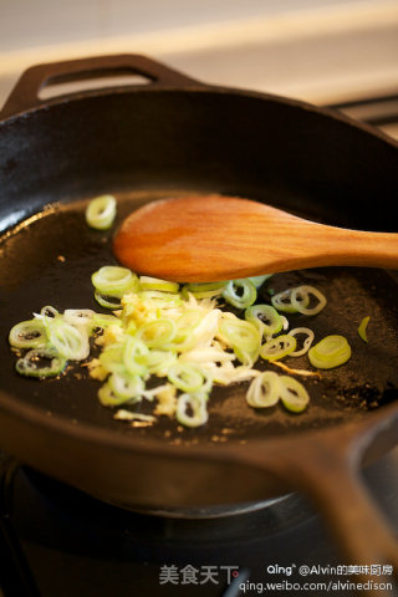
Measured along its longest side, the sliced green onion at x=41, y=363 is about 1 inch.
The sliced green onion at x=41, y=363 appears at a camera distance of 18 inches.
